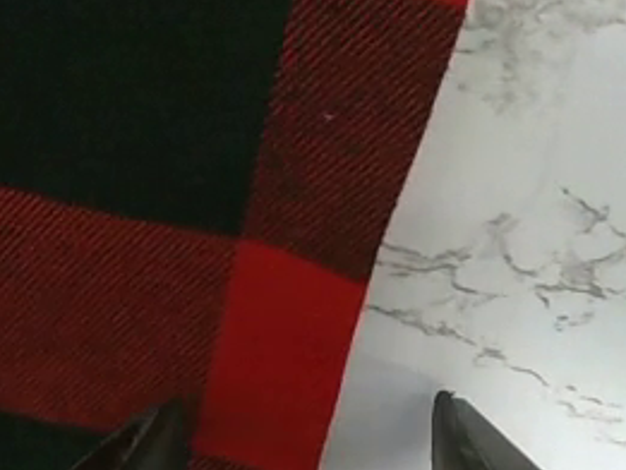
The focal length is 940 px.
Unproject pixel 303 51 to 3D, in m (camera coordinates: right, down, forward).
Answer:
(-0.001, -0.024, 0.125)

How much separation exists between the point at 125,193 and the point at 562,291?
0.218 ft

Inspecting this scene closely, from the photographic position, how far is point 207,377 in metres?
0.148

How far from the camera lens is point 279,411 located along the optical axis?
0.150m

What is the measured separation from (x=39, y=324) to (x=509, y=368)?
74 mm

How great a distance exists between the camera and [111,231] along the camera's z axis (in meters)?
0.138

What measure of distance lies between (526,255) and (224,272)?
45mm

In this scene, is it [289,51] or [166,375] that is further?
[166,375]

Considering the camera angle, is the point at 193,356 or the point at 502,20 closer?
the point at 502,20

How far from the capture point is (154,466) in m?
0.117

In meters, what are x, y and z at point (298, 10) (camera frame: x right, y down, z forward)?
(-0.002, -0.029, 0.123)

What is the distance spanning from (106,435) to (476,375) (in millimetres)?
61

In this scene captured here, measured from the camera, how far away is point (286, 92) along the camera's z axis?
5.03 inches

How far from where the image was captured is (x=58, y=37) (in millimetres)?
125

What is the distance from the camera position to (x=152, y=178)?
13.4 cm

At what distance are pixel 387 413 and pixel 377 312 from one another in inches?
0.76

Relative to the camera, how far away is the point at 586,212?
0.446 ft

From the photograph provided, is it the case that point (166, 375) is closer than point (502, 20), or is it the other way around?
point (502, 20)

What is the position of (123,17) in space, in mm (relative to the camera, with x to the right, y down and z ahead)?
(-25, -28, 124)

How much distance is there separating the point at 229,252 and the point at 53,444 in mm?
47

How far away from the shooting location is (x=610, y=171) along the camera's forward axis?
13.3cm
